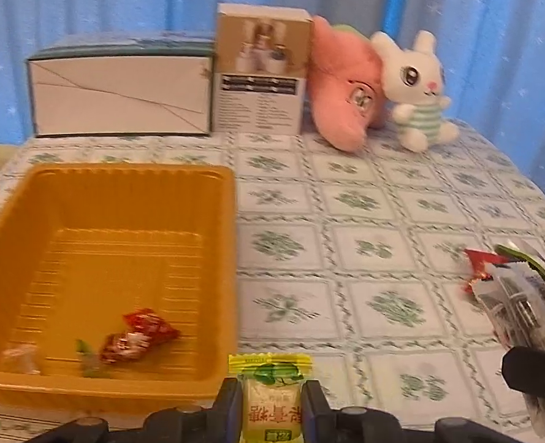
**Question:** Which is more close to camera, the pink plush at pixel [344, 81] or the yellow candy at pixel [272, 413]?
**Answer:** the yellow candy

**Question:** Estimate how far from the lens the white bunny at pixel [415, 88] is. Roughly is fine. Spell it out.
**Answer:** sixty-five centimetres

**Question:** Roughly how far is the white bunny at pixel [415, 88] from pixel [146, 129] in the actual scene? Roughly is fine. Spell it out.
**Answer:** forty-one centimetres

